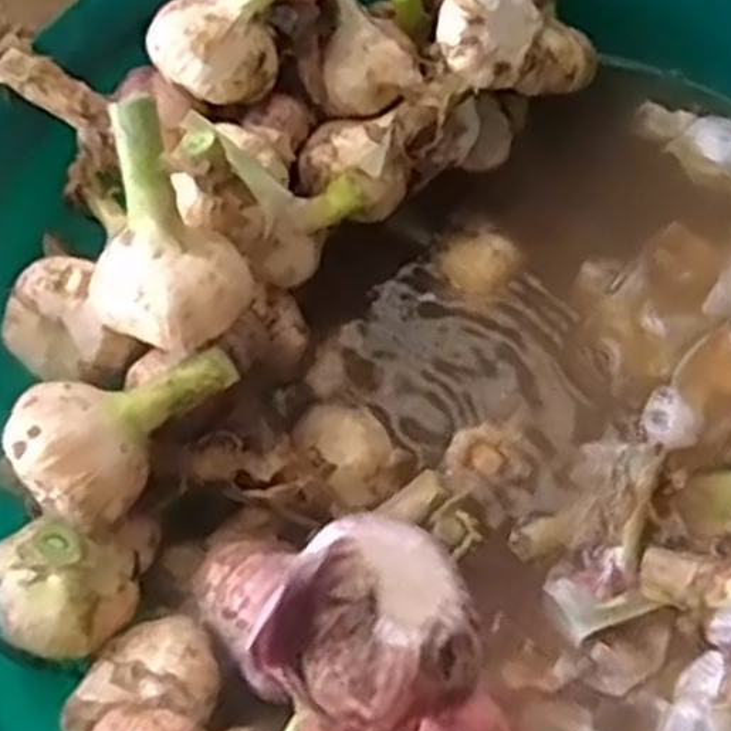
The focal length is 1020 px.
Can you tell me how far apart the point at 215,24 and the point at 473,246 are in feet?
0.571

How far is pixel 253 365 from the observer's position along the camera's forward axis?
45.0 centimetres

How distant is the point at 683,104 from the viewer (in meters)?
0.574

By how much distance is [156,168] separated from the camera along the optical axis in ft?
1.329

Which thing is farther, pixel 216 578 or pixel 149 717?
pixel 216 578

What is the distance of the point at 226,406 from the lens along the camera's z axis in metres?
0.458

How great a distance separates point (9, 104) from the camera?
46.3 cm

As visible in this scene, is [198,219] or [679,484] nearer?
[198,219]

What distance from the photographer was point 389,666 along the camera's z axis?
0.280m

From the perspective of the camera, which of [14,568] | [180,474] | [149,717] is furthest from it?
[180,474]

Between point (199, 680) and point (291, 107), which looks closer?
point (199, 680)

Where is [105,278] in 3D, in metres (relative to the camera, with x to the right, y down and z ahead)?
(-0.104, -0.035, 0.412)

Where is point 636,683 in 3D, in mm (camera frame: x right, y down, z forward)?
(120, 140, 453)

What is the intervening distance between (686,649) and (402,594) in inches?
8.83

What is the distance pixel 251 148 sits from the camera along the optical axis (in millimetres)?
450

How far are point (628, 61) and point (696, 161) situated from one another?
72mm

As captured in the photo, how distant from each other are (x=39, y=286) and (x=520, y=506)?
0.789ft

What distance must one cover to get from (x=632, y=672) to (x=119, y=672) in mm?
219

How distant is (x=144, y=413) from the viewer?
0.421 metres

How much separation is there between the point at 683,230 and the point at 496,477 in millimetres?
173

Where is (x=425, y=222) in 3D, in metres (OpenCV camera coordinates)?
(0.032, -0.078, 0.548)

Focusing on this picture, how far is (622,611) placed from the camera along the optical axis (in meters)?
0.458

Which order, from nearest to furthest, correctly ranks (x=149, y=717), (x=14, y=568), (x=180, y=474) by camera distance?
(x=149, y=717)
(x=14, y=568)
(x=180, y=474)
